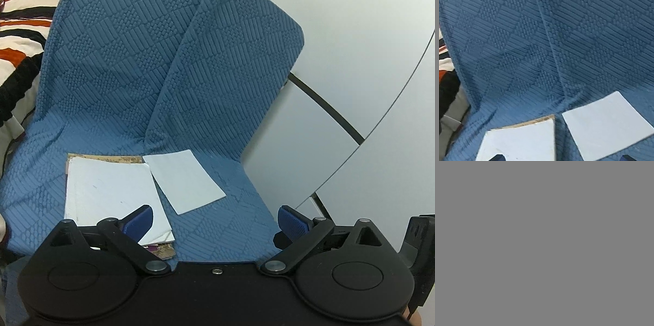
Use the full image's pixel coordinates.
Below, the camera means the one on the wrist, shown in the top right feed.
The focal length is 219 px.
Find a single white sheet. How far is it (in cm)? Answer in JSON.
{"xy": [606, 126], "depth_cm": 52.4}
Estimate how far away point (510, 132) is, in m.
0.53
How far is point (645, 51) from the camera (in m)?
0.54
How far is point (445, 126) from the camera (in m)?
0.64
